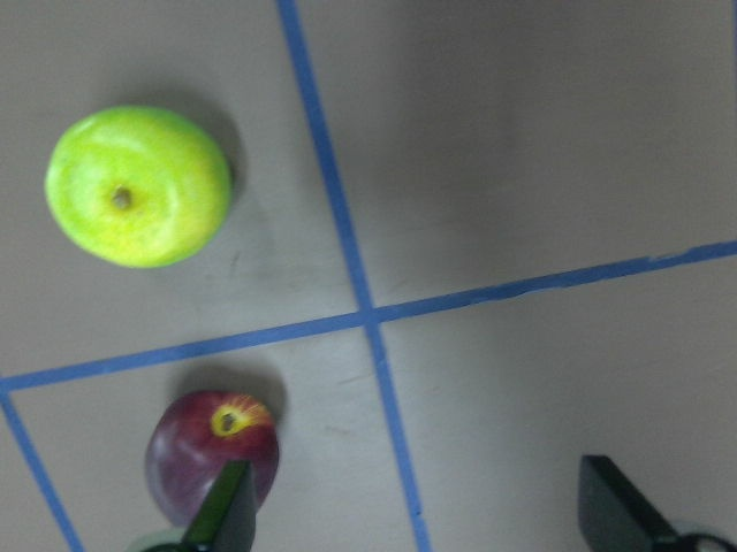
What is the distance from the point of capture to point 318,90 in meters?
0.278

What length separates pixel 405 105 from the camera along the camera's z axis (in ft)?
0.923

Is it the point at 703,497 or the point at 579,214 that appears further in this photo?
the point at 703,497

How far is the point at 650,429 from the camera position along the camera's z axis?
1.154 ft

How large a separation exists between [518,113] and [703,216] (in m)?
0.125

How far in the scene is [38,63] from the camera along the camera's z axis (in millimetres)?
270

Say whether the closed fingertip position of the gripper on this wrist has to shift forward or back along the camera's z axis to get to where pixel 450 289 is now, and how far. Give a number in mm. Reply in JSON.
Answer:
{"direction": "forward", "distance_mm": 156}

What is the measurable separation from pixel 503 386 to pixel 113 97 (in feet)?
0.913

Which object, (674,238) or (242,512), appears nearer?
(242,512)

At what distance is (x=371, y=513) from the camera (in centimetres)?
36.8

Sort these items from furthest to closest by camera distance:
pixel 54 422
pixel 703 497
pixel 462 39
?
pixel 703 497 → pixel 54 422 → pixel 462 39

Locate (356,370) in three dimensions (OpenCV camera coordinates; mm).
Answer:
(-9, 58, 332)

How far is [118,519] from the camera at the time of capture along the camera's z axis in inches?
14.29

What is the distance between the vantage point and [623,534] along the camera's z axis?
118mm

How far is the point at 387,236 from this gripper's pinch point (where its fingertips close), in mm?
165

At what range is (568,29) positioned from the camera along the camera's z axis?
0.892 ft

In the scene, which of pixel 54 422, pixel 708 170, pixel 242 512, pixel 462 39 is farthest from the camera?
pixel 54 422

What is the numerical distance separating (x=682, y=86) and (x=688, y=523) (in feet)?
0.983

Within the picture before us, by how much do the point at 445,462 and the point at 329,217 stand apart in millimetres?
182

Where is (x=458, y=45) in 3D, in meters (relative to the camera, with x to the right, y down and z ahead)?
(0.045, -0.119, 0.273)

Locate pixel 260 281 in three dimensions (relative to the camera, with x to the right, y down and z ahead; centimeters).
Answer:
(-6.4, 0.2, 31.1)

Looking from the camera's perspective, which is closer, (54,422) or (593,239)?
(593,239)

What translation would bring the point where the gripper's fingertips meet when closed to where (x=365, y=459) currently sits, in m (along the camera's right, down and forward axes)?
(-0.016, 0.063, 0.193)

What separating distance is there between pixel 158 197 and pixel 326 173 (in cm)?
8.9

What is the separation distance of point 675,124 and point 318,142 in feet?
0.634

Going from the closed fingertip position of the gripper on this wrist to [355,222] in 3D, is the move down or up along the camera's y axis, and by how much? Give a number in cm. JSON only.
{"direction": "up", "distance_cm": 8.9}

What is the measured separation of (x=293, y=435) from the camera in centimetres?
34.5
